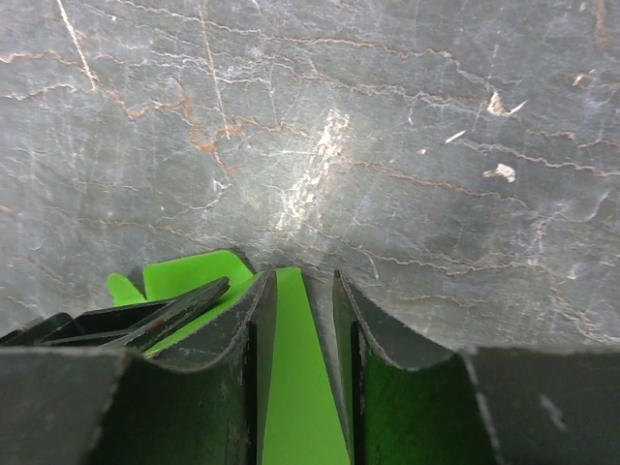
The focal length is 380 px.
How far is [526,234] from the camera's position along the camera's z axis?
145 mm

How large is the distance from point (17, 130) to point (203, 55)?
0.146 meters

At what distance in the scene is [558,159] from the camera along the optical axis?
0.446ft

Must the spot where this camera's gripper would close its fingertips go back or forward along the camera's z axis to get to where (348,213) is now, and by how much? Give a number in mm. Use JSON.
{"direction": "forward", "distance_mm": 19}

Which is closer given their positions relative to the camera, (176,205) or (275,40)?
(275,40)

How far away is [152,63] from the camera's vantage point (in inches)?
7.46

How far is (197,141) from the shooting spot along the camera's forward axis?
189mm

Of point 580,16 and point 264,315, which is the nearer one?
point 264,315

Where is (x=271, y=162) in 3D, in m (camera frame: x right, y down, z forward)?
(-0.017, -0.033, 0.177)

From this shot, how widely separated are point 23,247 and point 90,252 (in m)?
0.064

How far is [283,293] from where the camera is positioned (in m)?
0.173

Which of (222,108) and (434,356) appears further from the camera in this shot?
(222,108)

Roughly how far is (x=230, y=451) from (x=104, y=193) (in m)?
0.193

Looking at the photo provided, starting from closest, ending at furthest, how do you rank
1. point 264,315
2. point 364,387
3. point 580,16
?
point 364,387 < point 264,315 < point 580,16

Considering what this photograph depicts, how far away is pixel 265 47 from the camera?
0.548ft

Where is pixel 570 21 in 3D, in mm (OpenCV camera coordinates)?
(89, -72, 127)

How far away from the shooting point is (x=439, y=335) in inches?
6.49

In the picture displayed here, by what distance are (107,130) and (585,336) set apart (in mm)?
248

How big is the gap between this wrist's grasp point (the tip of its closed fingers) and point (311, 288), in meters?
0.035

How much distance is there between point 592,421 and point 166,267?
20.9 cm

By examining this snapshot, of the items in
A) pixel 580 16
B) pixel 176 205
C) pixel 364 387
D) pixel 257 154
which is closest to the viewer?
pixel 364 387

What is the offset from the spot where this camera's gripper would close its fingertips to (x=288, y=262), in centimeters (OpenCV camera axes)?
(-0.7, -0.4, 3.5)

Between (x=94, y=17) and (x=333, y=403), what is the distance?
0.767ft

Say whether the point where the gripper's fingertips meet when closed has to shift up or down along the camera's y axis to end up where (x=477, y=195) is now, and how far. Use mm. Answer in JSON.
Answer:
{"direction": "up", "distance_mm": 33}

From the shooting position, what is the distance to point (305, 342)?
0.175 m

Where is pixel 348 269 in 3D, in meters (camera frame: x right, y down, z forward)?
(0.018, 0.017, 0.174)

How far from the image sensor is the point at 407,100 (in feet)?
0.494
